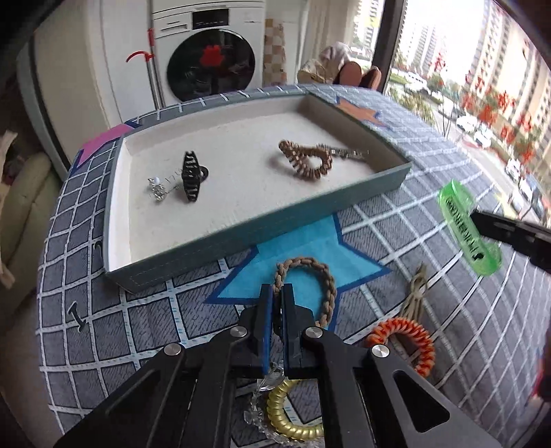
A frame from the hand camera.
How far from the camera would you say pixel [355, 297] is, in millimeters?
140 millimeters

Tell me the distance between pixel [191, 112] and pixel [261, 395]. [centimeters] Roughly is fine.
31 centimeters

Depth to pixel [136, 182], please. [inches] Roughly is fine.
8 inches

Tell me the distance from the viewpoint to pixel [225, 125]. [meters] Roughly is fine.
0.26 meters

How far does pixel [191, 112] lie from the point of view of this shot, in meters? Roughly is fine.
0.23 meters

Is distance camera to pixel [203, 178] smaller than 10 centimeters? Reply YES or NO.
NO

